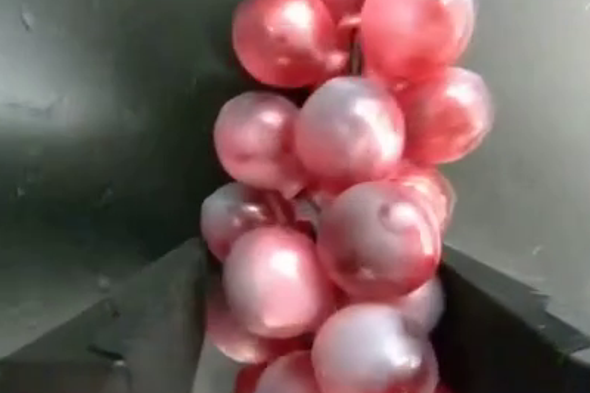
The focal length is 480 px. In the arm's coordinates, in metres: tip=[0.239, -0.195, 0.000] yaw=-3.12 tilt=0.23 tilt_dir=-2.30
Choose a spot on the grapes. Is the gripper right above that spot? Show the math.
Grapes: pixel (344, 180)
Where the gripper would land: (322, 261)
Offset right in the image ≈ -0.002 m
Offset up in the image ≈ 0.024 m
Image right, in the arm's axes = (cos(yaw), sin(yaw)) = (cos(-3.12), sin(-3.12)) = (-1.000, -0.022)
Image up, in the arm's axes = (-sin(yaw), cos(yaw)) = (0.022, -1.000)
Move = offset right × image right + offset up × image up = -0.002 × (-1.000, -0.022) + 0.024 × (0.022, -1.000) = (0.003, -0.024) m
New position = tip + move = (0.239, -0.195) + (0.003, -0.024) = (0.242, -0.219) m
Length of the move = √(0.003² + (-0.024)²) = 0.024 m
Lined up (within 0.02 m)? 0.024 ≥ 0.02, so no
